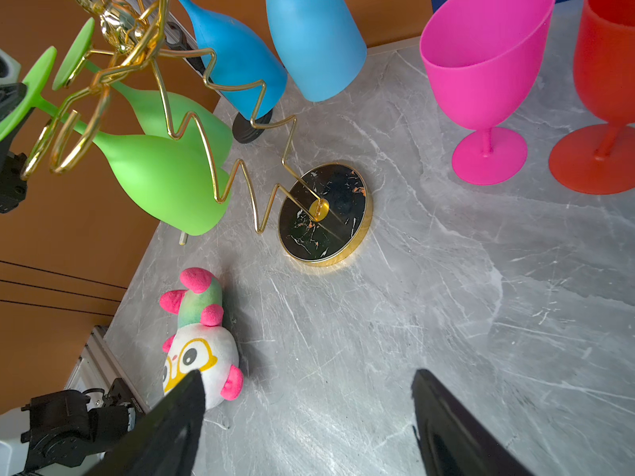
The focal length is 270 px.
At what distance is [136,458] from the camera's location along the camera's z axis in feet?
0.198

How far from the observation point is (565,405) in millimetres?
230

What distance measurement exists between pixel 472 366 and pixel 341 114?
40.2cm

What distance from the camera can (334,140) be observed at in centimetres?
46.5

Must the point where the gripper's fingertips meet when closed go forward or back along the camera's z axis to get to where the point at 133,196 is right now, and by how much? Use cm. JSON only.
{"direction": "forward", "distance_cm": 14.1}

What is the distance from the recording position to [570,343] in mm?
241

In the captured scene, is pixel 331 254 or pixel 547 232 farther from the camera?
pixel 331 254

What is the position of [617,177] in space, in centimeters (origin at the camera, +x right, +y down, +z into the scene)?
(28.1, -5.4, 25.9)

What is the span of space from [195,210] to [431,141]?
1.035 feet

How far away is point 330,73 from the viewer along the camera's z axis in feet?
0.887

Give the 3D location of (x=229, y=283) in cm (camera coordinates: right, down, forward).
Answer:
(-16.0, 7.6, 47.8)

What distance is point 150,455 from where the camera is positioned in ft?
0.211

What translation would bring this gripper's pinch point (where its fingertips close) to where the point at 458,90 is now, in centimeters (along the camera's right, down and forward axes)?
(11.4, -15.5, 11.3)

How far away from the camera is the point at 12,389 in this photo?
22.92 inches

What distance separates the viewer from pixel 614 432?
21.4 cm

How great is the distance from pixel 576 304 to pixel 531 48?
0.672ft

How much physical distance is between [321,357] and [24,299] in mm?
681

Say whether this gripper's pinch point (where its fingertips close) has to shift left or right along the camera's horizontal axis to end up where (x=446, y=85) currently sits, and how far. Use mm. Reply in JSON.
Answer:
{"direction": "right", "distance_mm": 106}

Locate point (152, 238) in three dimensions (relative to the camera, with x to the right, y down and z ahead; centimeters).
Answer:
(-43.0, 0.0, 68.0)

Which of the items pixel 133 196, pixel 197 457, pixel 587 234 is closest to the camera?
pixel 133 196

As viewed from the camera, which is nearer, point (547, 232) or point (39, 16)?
point (547, 232)

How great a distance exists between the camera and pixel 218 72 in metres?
0.299

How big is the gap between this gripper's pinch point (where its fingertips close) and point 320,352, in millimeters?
270

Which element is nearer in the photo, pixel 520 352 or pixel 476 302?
pixel 520 352

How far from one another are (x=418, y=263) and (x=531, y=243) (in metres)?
0.110

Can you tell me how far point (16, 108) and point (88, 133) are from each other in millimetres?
146

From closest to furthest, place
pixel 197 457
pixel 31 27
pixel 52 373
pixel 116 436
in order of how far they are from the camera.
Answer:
1. pixel 197 457
2. pixel 116 436
3. pixel 31 27
4. pixel 52 373
